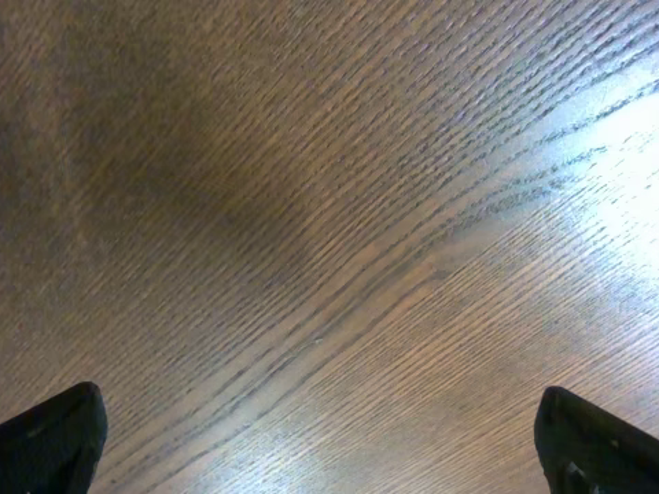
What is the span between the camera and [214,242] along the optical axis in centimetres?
14.6

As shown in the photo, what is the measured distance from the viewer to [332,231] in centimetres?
14.6

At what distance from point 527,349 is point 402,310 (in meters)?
0.05

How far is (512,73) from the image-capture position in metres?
0.13

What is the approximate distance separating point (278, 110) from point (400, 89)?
0.117 feet

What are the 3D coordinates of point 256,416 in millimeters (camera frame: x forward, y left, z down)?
(178, 29, 68)

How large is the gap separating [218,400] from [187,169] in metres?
0.09

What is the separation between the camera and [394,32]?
0.400 feet

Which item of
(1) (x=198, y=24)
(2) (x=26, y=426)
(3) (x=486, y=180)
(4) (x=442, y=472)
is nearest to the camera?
(2) (x=26, y=426)

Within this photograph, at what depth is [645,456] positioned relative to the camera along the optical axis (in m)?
0.07

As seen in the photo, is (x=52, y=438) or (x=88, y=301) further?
(x=88, y=301)

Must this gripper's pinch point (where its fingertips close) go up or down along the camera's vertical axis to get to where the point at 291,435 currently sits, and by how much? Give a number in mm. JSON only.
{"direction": "down", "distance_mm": 43}

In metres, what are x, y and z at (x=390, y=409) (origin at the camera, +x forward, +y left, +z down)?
(0.179, -0.024, 0.065)

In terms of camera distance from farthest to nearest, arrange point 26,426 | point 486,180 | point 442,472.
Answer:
1. point 442,472
2. point 486,180
3. point 26,426

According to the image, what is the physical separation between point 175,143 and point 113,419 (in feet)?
0.38

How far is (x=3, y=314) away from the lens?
0.508 ft

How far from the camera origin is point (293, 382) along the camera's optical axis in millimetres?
171

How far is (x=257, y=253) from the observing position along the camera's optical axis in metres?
0.15

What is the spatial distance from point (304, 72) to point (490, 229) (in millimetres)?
78

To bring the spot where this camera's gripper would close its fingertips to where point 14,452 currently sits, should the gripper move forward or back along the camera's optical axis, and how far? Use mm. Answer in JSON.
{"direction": "back", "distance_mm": 28}

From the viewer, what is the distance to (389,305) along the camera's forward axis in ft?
0.52

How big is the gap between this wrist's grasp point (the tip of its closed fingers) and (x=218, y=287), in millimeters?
71

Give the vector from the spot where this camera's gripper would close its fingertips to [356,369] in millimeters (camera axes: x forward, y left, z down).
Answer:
(75, -13, 12)

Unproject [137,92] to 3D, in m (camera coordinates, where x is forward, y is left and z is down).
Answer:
(0.126, 0.055, -0.044)

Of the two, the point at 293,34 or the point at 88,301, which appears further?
the point at 88,301

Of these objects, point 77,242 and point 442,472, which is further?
point 442,472

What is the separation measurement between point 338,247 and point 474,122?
57 mm
